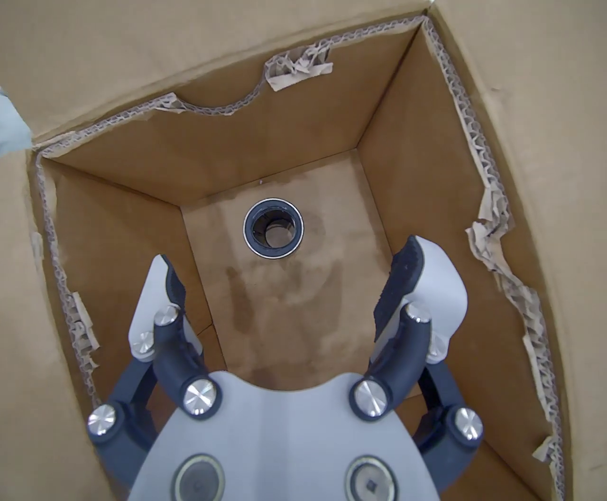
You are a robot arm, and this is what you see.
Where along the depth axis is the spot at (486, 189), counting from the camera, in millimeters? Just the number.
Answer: 104
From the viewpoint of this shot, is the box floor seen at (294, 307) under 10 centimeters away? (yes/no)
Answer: No.
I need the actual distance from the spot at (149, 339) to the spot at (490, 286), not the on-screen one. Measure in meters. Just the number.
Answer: 0.166
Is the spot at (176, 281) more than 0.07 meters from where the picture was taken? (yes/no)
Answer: Yes.
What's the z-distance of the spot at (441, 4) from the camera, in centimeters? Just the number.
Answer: 10.0
